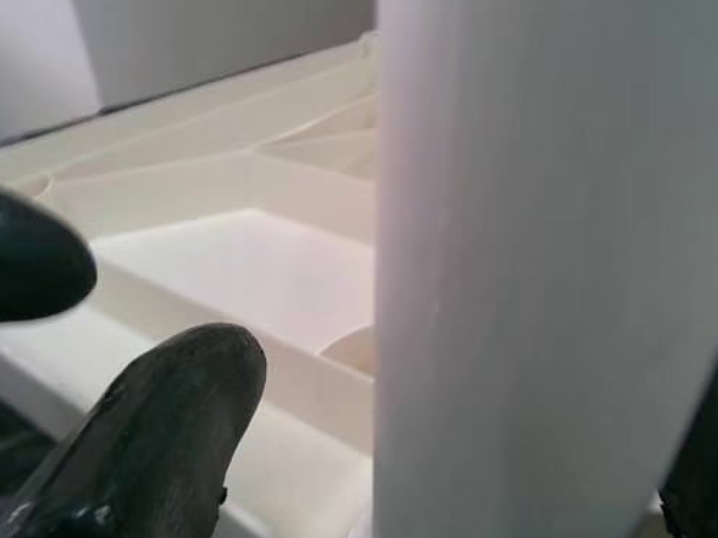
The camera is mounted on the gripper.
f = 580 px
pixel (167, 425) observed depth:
3 in.
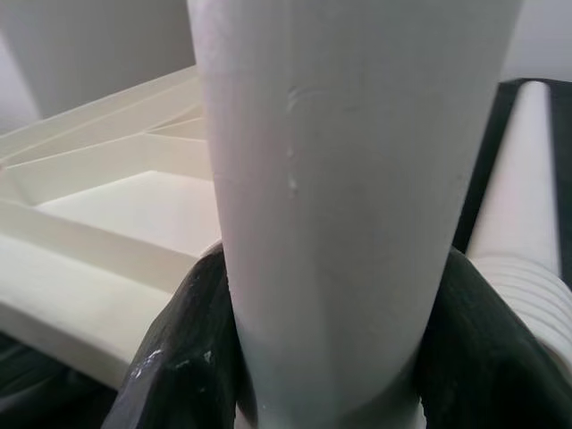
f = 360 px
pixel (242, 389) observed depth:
3 in.
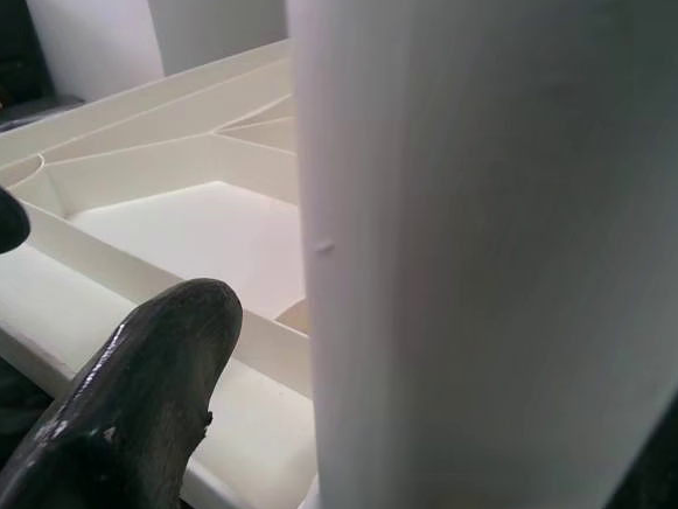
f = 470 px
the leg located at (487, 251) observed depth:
2 in.
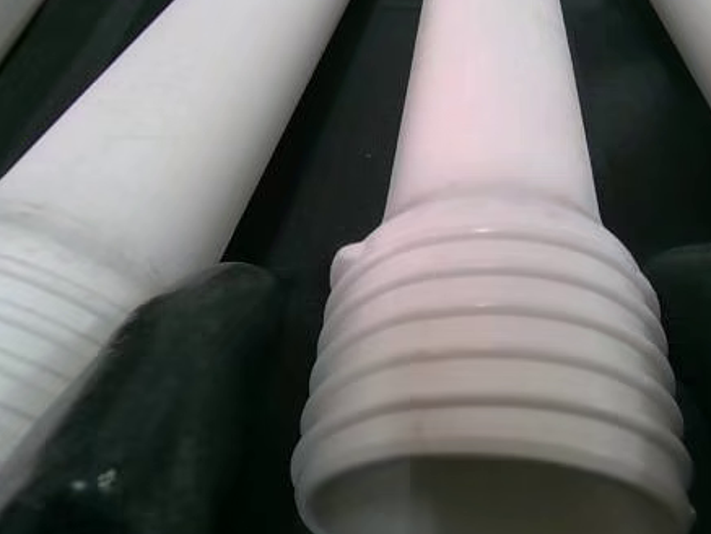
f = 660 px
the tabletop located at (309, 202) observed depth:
5 in.
